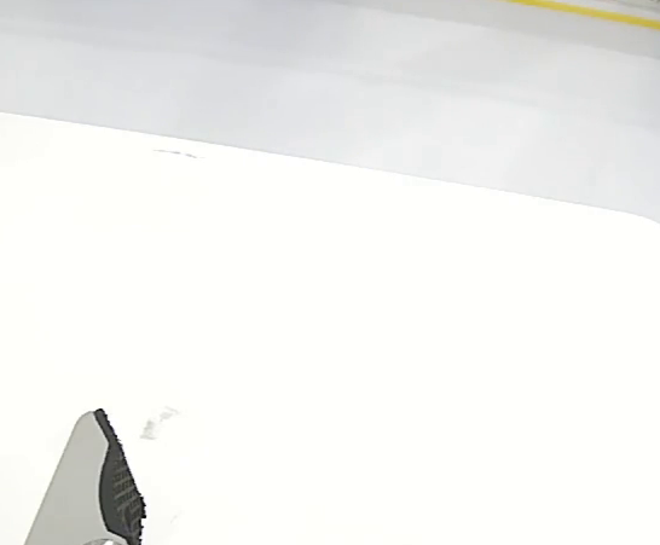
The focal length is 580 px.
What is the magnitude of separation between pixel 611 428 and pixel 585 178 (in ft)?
4.826

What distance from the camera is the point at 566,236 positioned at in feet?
1.275

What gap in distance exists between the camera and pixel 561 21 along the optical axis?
234.7 cm

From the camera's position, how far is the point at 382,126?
171.6 cm

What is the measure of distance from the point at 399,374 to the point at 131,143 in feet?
0.876

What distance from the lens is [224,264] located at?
14.16 inches

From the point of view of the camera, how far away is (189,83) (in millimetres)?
1818

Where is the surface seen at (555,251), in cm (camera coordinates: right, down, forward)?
(14.0, -1.1, 37.6)

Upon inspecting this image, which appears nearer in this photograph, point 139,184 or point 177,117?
point 139,184

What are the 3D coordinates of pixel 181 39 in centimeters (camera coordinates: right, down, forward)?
(-47.2, -69.2, 201.6)

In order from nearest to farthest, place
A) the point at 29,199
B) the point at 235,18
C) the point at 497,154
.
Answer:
1. the point at 29,199
2. the point at 497,154
3. the point at 235,18

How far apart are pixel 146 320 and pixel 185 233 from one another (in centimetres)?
7.2

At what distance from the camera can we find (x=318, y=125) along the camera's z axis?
67.14 inches

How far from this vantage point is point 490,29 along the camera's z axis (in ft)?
7.333

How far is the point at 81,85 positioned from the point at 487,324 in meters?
1.728

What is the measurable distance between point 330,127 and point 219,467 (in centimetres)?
151.2

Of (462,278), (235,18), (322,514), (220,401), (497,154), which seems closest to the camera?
(322,514)

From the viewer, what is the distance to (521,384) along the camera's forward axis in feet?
0.972

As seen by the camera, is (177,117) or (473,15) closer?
(177,117)

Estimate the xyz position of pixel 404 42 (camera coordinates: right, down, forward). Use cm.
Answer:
(22.7, -74.0, 210.3)

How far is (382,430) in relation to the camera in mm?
275

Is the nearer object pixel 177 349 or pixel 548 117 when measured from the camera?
pixel 177 349

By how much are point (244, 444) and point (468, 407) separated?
0.111m
